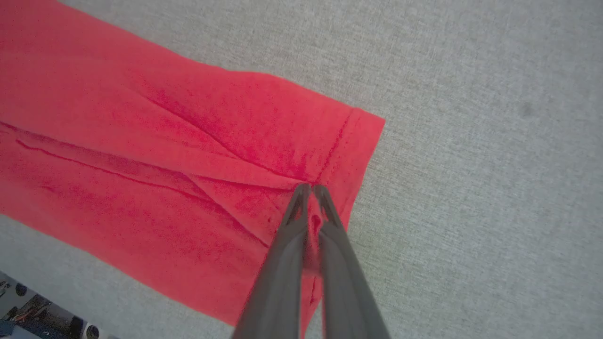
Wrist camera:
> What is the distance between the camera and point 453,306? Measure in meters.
0.13 meters
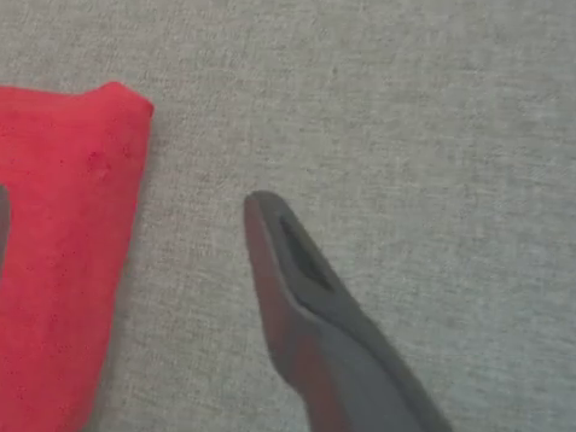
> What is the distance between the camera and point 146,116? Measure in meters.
0.19 meters
